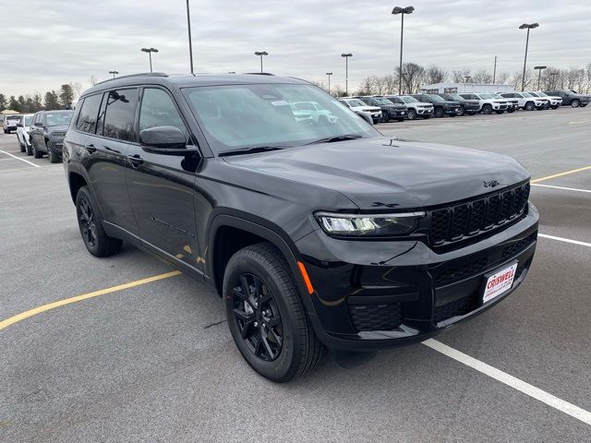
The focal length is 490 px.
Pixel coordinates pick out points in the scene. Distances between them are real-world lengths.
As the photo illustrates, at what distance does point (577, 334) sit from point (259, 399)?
2.27 metres

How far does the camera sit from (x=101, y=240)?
5242 millimetres

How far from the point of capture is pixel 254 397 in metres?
2.87

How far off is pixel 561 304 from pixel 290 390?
7.91ft

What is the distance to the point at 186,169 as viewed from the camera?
336 centimetres

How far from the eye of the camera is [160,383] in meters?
3.03

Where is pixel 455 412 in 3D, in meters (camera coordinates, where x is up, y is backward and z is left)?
(-1.04, -2.66, -0.87)

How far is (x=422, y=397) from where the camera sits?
2.80m

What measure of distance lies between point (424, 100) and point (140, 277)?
117ft

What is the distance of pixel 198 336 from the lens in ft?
11.9

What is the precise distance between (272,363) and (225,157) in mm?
1336

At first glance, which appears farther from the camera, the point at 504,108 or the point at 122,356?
the point at 504,108

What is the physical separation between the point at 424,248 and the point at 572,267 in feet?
10.1

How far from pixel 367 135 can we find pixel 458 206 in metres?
1.58

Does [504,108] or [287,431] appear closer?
[287,431]

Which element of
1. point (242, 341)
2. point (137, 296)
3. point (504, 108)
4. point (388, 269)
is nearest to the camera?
point (388, 269)

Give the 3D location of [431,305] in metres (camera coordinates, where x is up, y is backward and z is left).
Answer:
(-0.42, -2.46, -0.69)

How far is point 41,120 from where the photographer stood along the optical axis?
16.5 metres

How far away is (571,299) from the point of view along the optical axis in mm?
3998

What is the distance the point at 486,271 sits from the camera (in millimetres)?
2725

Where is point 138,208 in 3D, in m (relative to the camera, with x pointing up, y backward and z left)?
(0.11, -4.12, 1.32)

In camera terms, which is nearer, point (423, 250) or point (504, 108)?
point (423, 250)

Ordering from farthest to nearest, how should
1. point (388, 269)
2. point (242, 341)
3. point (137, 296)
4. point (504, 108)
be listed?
1. point (504, 108)
2. point (137, 296)
3. point (242, 341)
4. point (388, 269)
